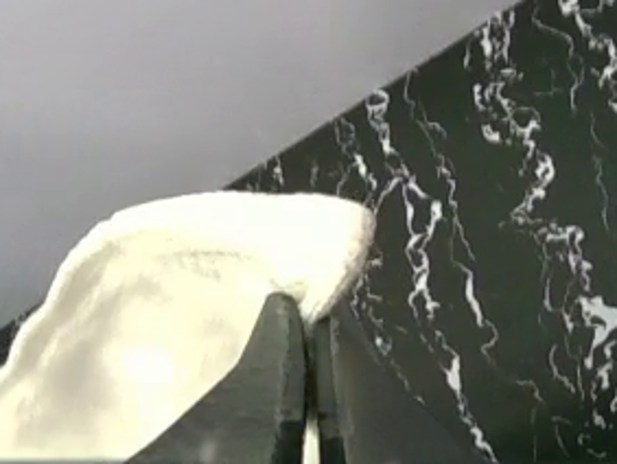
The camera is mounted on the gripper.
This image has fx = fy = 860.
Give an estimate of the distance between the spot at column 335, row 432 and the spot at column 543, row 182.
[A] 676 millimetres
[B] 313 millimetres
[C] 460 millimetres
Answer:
A
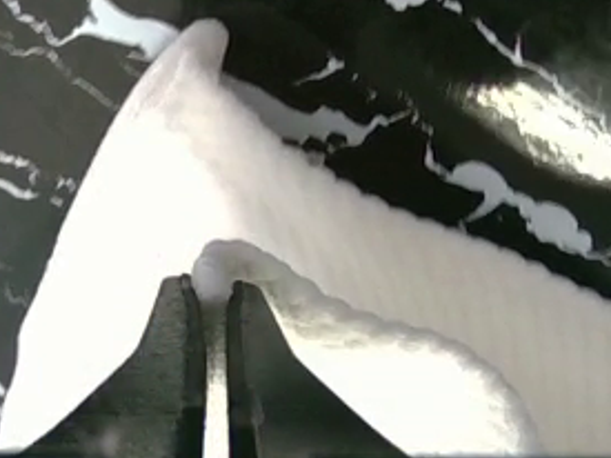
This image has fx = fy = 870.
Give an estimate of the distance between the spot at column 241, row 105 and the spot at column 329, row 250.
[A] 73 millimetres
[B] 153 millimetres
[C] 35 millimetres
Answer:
C
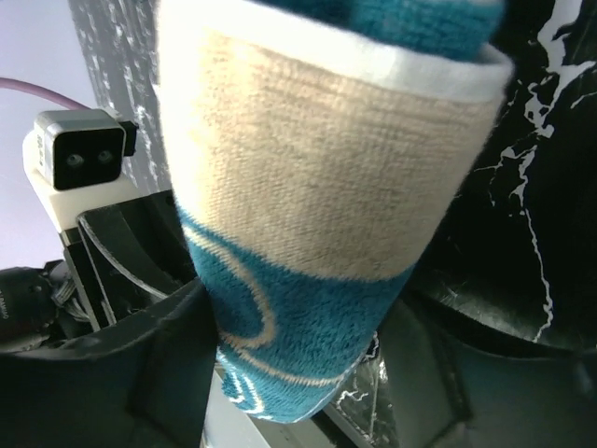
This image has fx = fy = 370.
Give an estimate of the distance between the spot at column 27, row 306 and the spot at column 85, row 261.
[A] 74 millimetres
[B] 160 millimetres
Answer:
A
